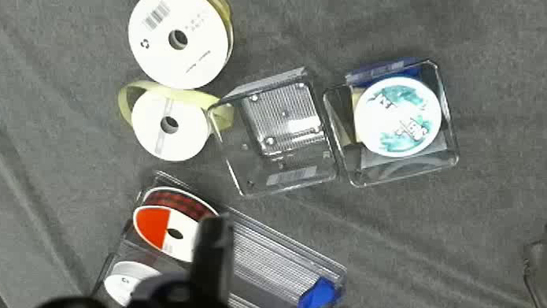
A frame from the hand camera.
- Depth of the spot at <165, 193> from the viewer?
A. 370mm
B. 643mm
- B
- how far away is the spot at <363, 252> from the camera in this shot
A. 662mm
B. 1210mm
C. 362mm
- A
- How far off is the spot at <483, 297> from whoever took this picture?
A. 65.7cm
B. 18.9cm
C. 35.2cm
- A
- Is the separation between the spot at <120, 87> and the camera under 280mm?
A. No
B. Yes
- A
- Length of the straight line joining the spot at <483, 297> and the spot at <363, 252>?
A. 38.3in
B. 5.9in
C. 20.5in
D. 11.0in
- B
